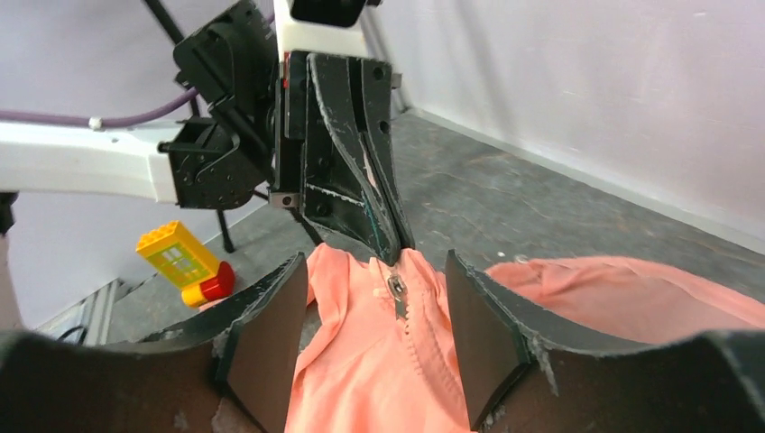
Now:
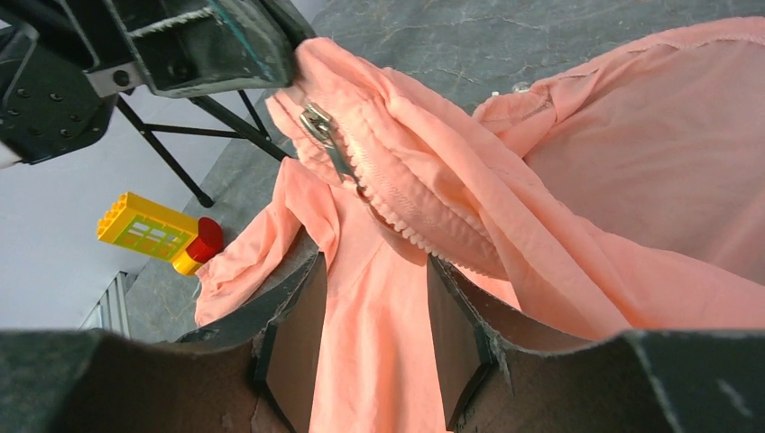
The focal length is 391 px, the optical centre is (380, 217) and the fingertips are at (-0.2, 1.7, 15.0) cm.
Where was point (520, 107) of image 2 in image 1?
[517, 274]
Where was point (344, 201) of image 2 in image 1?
[356, 294]
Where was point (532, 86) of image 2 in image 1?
[530, 261]
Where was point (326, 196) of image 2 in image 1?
[344, 285]
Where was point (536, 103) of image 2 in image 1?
[529, 274]
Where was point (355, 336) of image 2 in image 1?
[333, 413]
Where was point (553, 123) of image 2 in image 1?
[539, 295]
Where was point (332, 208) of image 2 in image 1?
[345, 297]
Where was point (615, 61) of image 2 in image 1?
[593, 266]
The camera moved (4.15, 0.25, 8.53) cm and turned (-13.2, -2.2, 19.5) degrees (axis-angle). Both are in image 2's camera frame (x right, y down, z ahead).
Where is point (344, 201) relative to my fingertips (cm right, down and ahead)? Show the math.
In image 1: (356, 294)
Lens distortion: small
Without the rotation = (356, 294) rotated by (13.2, 2.2, -19.5) degrees = (383, 206)
Shift in x = 383 − 344 = 39 px
Pixels from centre = 383 − 380 = 3 px
Depth = (focal length × move right − pixels from centre × move ahead) ÷ shift = (391 × 4.15 − 3 × 8.53) ÷ 39 = (1622.65 − 25.59) ÷ 39 = 1597.06 ÷ 39 = 41.0 cm
Right of the camera = (x − centre x) × depth ÷ focal length = (344 − 380) × 41.0 ÷ 391 = -3.8 cm
Down from the camera = (y − centre y) × depth ÷ focal length = (201 − 217) × 41.0 ÷ 391 = -1.7 cm
Offset = (right, down, depth) − fingertips = (-3.8, -1.7, 41.0) − (-0.2, 1.7, 15.0) = (-3.6, -3.4, 26.0) cm
Between the fingers? no
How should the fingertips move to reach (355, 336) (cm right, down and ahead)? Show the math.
In image 1: (333, 413)
Lens distortion: small
Without the rotation = (333, 413) rotated by (13.2, 2.2, -19.5) degrees = (399, 313)
Shift in x = 399 − 355 = 44 px
Pixels from centre = 399 − 380 = 19 px
Depth = (focal length × move right − pixels from centre × move ahead) ÷ shift = (391 × 4.15 − 19 × 8.53) ÷ 44 = (1622.65 − 162.07) ÷ 44 = 1460.58 ÷ 44 = 33.2 cm
Right of the camera = (x − centre x) × depth ÷ focal length = (355 − 380) × 33.2 ÷ 391 = -2.1 cm
Down from the camera = (y − centre y) × depth ÷ focal length = (336 − 217) × 33.2 ÷ 391 = 10.1 cm
Offset = (right, down, depth) − fingertips = (-2.1, 10.1, 33.2) − (-0.2, 1.7, 15.0) = (-1.9, 8.4, 18.2) cm
Between the fingers? no
